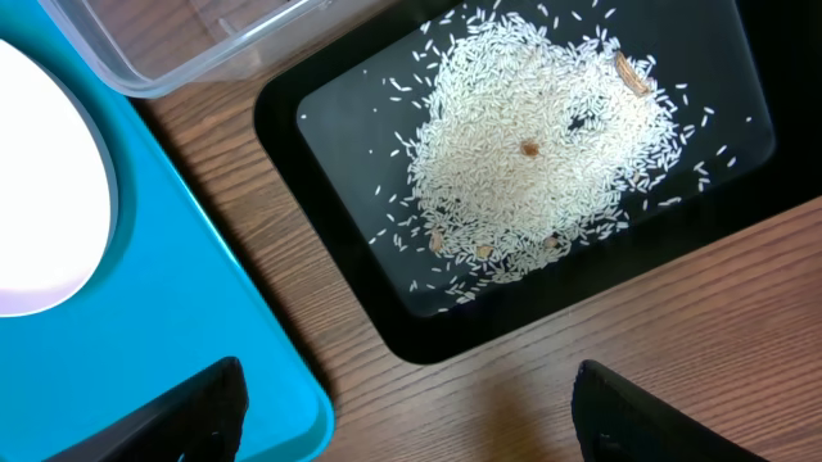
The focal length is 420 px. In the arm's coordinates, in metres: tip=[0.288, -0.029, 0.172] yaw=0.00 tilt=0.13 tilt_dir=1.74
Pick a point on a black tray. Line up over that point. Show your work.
Black tray: at (427, 338)
Going straight down, the gripper lands at: (415, 200)
Error right in the picture ≈ 0.009 m
Error up in the picture ≈ -0.094 m
Picture right, in the arm's axes = (cos(yaw), sin(yaw)) = (cos(0.00), sin(0.00)) = (1.000, 0.000)
Picture up, in the arm's axes = (-sin(yaw), cos(yaw)) = (0.000, 1.000)
Move = error right × picture right + error up × picture up = 0.009 × (1.000, 0.000) + (-0.094) × (0.000, 1.000) = (0.009, -0.094) m
New position = tip + move = (0.288, -0.029) + (0.009, -0.094) = (0.297, -0.123) m
Length of the move = √(0.009² + (-0.094)²) = 0.094 m
Lined up before moving (within 0.02 m)? 0.094 ≥ 0.02, so no
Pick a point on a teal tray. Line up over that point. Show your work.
Teal tray: at (170, 312)
Going straight down, the gripper lands at: (415, 200)
Error right in the picture ≈ -0.176 m
Error up in the picture ≈ -0.084 m
Picture right, in the arm's axes = (cos(yaw), sin(yaw)) = (cos(0.00), sin(0.00)) = (1.000, 0.000)
Picture up, in the arm's axes = (-sin(yaw), cos(yaw)) = (0.000, 1.000)
Move = error right × picture right + error up × picture up = -0.176 × (1.000, 0.000) + (-0.084) × (0.000, 1.000) = (-0.176, -0.084) m
New position = tip + move = (0.288, -0.029) + (-0.176, -0.084) = (0.112, -0.113) m
Length of the move = √((-0.176)² + (-0.084)²) = 0.195 m
Lined up before moving (within 0.02 m)? 0.195 ≥ 0.02, so no
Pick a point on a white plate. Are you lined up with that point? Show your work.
White plate: at (58, 191)
Going straight down, the gripper lands at: (415, 200)
Error right in the picture ≈ -0.230 m
Error up in the picture ≈ 0.006 m
Picture right, in the arm's axes = (cos(yaw), sin(yaw)) = (cos(0.00), sin(0.00)) = (1.000, 0.000)
Picture up, in the arm's axes = (-sin(yaw), cos(yaw)) = (0.000, 1.000)
Move = error right × picture right + error up × picture up = -0.230 × (1.000, 0.000) + 0.006 × (0.000, 1.000) = (-0.230, 0.006) m
New position = tip + move = (0.288, -0.029) + (-0.230, 0.006) = (0.058, -0.023) m
Length of the move = √((-0.230)² + 0.006²) = 0.230 m
Lined up (within 0.02 m)? 0.230 ≥ 0.02, so no
